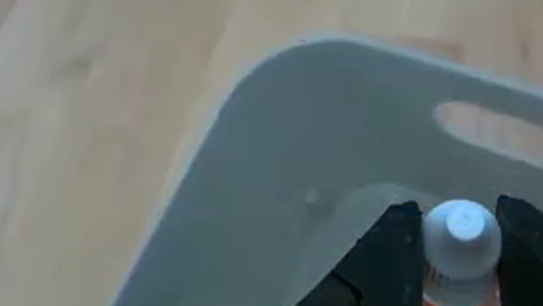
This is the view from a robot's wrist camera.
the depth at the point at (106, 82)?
9.6 inches
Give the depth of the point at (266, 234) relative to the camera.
6.5 inches
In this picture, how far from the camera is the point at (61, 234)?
8.8 inches
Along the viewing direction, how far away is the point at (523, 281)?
3.2 inches
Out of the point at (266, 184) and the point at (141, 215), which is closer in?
the point at (266, 184)
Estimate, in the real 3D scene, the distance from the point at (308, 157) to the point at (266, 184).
0.6 inches
